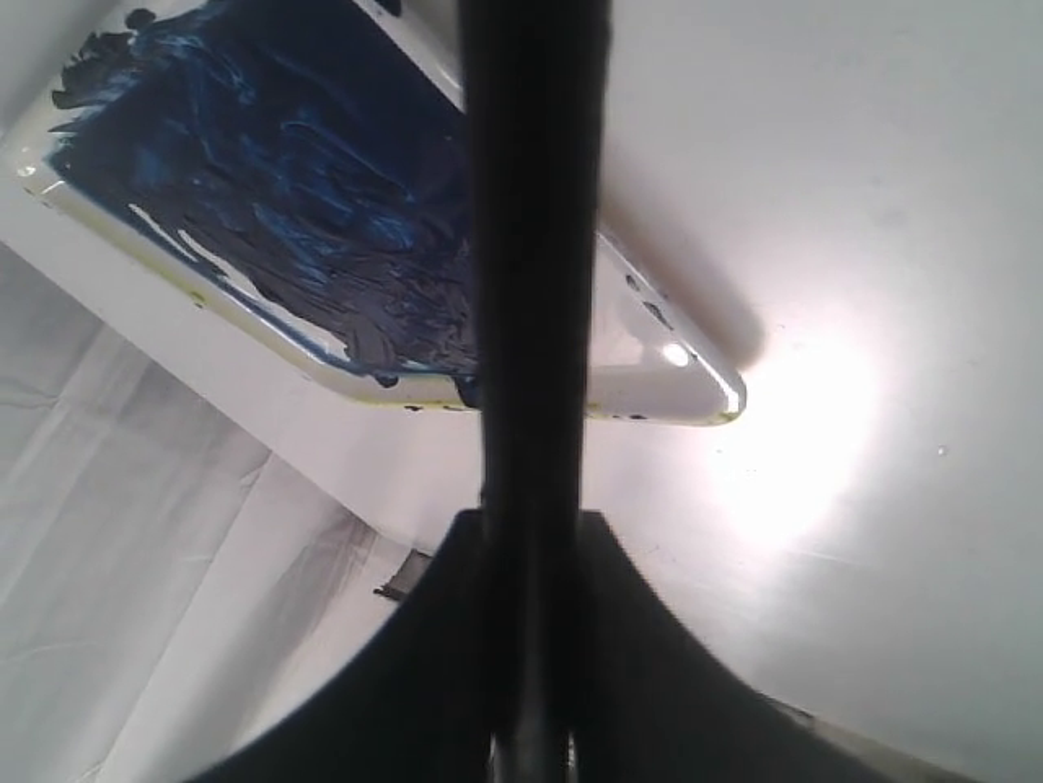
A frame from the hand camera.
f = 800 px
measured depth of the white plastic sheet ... 801 millimetres
